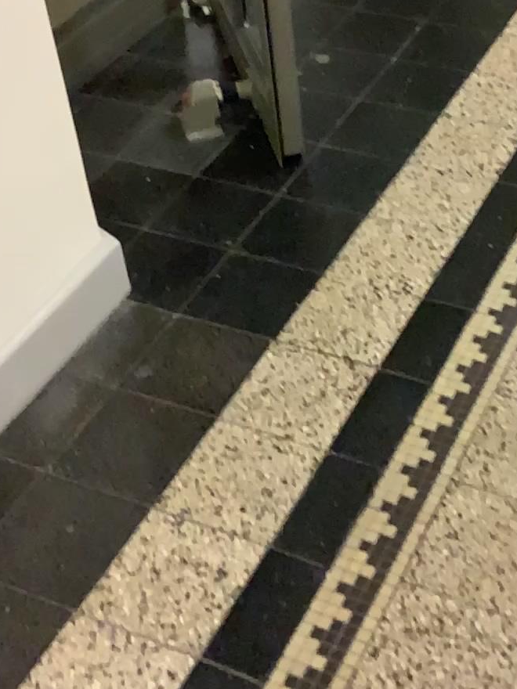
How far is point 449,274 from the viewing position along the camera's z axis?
7.61ft

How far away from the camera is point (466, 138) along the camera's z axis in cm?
266

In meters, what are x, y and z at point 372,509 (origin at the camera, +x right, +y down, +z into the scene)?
(0.18, 0.25, 1.93)

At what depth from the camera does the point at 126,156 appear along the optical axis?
8.94ft

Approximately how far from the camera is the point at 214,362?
7.28ft

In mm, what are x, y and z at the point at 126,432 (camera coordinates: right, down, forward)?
(-217, 144, 2116)

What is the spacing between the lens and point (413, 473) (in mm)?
1973

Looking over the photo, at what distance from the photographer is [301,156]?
2.67m

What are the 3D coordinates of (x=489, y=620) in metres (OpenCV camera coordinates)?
(0.32, 0.38, 1.75)

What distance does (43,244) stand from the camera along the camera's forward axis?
83.5 inches

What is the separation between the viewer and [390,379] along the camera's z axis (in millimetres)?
2134

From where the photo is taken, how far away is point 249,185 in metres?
2.61
